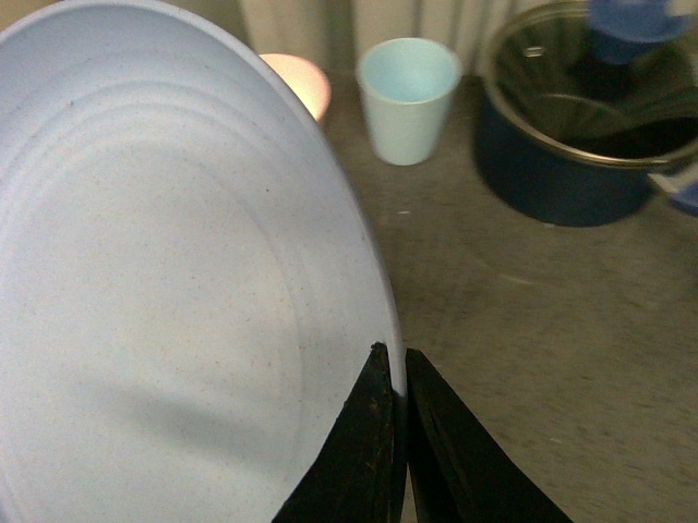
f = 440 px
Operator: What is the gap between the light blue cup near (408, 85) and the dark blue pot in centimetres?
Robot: About 2.4 centimeters
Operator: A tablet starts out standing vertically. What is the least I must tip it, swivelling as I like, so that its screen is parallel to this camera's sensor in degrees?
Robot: About 62 degrees
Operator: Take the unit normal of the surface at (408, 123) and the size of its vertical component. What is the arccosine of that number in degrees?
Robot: About 85 degrees
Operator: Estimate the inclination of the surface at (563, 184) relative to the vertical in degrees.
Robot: About 3 degrees
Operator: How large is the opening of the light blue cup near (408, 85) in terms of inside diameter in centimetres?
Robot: About 7.6 centimeters
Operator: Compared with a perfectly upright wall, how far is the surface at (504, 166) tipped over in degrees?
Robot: About 2 degrees
